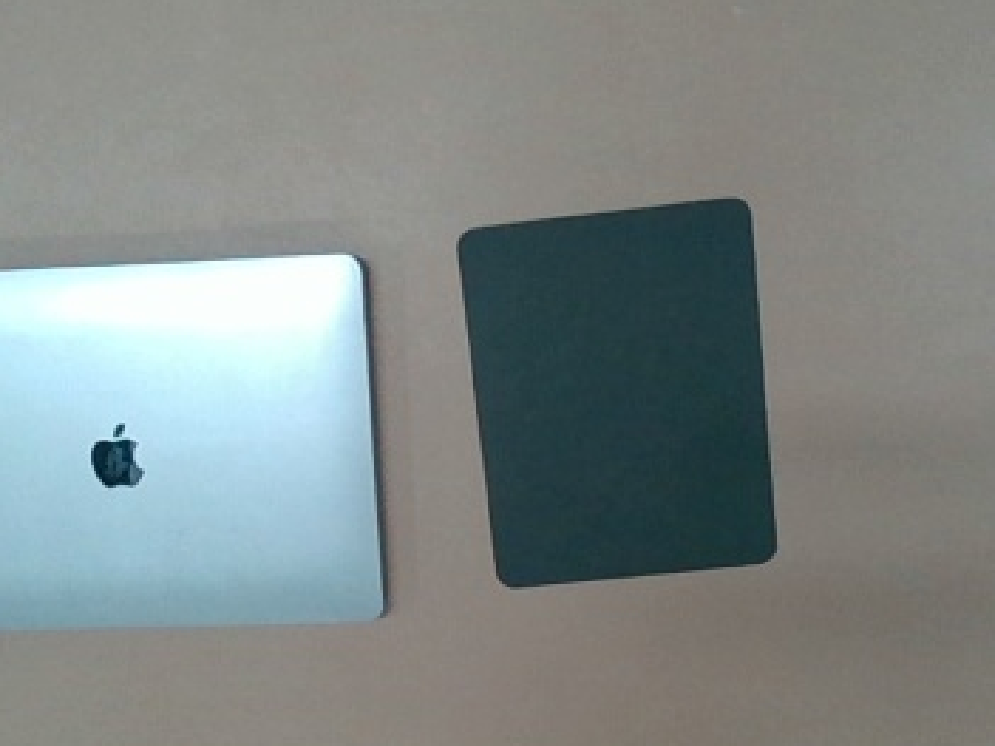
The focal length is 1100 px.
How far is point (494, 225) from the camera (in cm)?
61.6
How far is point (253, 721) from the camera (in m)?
0.675
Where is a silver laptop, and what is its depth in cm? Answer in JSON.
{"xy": [117, 446], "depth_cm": 63.8}
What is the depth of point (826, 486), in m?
0.635
